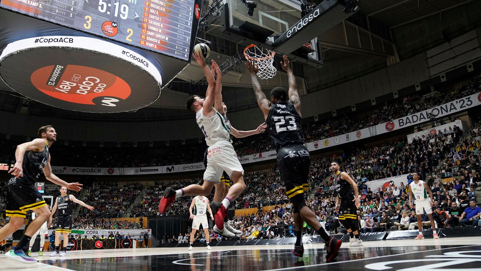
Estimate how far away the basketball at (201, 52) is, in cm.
559.4
